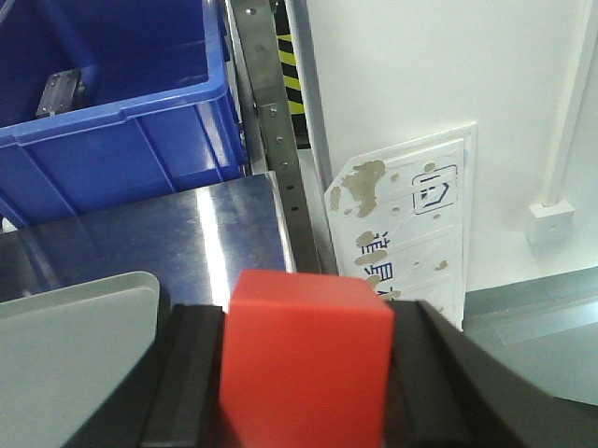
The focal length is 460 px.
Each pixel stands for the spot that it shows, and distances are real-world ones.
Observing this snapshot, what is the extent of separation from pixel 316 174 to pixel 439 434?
2.693ft

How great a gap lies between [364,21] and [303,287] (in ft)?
2.286

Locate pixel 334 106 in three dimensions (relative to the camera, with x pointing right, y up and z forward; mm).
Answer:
(62, 172, 802)

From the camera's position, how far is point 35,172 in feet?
1.788

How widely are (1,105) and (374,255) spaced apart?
2.426 feet

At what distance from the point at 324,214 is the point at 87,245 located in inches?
20.25

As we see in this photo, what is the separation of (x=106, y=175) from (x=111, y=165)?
0.017m

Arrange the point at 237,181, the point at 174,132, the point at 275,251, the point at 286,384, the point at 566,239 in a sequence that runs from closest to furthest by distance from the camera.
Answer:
the point at 286,384 → the point at 275,251 → the point at 174,132 → the point at 237,181 → the point at 566,239

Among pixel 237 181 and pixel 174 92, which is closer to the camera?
pixel 174 92

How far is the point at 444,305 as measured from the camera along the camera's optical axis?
1215 millimetres

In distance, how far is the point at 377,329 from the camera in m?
0.098

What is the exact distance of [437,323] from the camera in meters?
0.101

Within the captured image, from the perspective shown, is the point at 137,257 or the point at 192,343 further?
the point at 137,257

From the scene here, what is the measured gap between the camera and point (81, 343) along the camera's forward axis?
0.443 meters

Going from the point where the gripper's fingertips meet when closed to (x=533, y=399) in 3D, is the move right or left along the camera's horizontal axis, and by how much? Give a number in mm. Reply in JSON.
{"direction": "right", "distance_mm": 38}

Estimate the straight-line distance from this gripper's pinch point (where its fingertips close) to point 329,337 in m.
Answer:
0.026

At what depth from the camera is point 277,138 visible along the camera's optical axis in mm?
724

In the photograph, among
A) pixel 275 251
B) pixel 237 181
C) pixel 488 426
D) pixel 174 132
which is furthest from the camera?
pixel 237 181

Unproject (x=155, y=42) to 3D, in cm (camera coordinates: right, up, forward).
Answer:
(-27.7, 31.5, 89.9)

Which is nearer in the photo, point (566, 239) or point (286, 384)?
point (286, 384)

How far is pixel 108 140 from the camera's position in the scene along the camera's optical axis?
0.534 metres

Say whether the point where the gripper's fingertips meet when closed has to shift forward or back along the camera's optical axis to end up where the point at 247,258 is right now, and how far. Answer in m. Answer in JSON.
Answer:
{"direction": "forward", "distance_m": 0.372}

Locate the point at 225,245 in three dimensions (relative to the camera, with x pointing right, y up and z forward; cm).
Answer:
(-8.2, -4.4, 51.4)

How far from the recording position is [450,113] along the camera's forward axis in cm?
86.4

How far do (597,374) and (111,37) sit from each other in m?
1.367

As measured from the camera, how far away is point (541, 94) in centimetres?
87.5

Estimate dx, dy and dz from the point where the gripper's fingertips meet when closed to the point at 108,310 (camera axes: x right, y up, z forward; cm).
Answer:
(-19.2, -7.6, 34.7)
